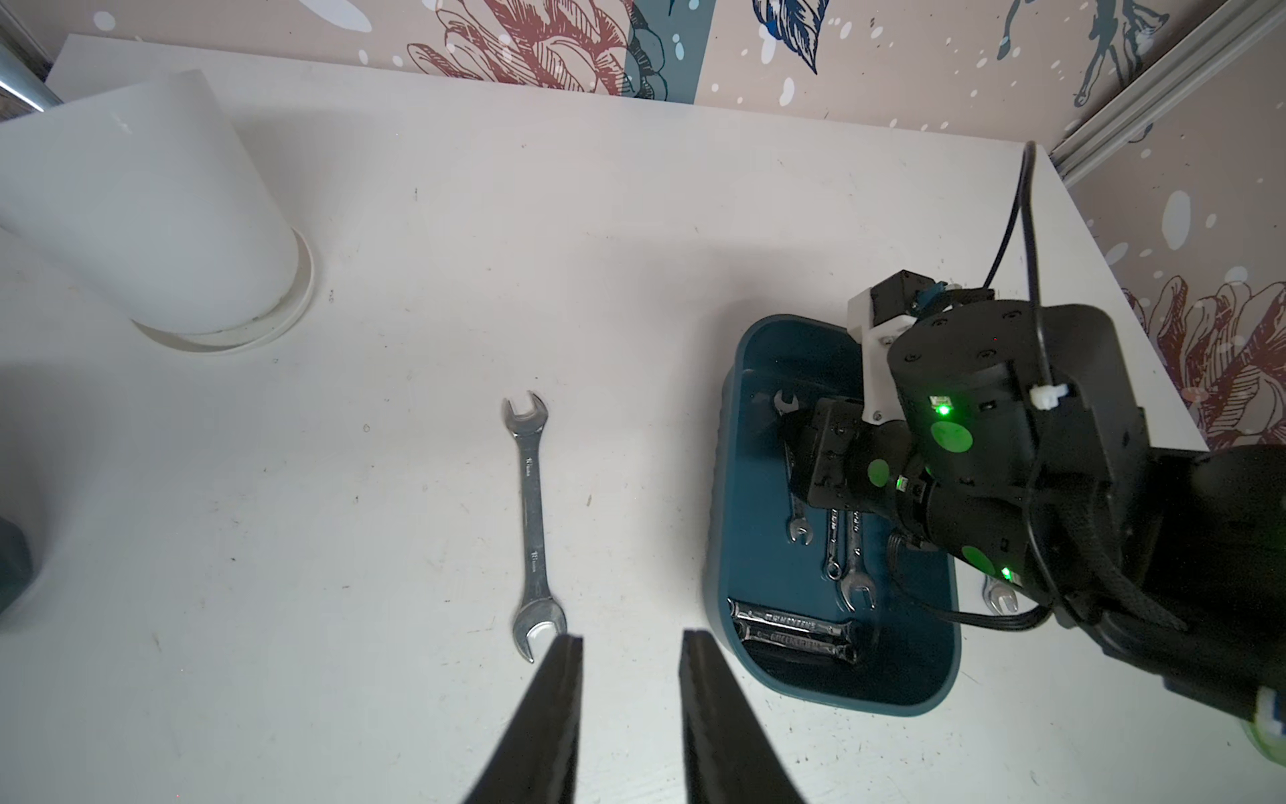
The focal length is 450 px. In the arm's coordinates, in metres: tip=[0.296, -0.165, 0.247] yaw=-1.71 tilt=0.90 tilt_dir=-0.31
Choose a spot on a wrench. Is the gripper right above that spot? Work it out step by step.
Wrench: at (538, 610)
Where the gripper would land: (565, 620)
Error right in the picture ≈ -0.019 m
Error up in the picture ≈ 0.006 m
Picture right, in the arm's axes = (cos(yaw), sin(yaw)) = (cos(-1.71), sin(-1.71)) = (-0.139, -0.990)
Picture up, in the arm's axes = (-sin(yaw), cos(yaw)) = (0.990, -0.139)
Move = error right * picture right + error up * picture up = -0.019 * (-0.139, -0.990) + 0.006 * (0.990, -0.139) = (0.009, 0.018) m
Goal = tip + move = (0.296, -0.165) + (0.009, 0.018) = (0.305, -0.147) m
Distance to move = sqrt(0.009^2 + 0.018^2) = 0.02012 m
Lined up (within 0.02 m)? 0.02012 >= 0.02, so no
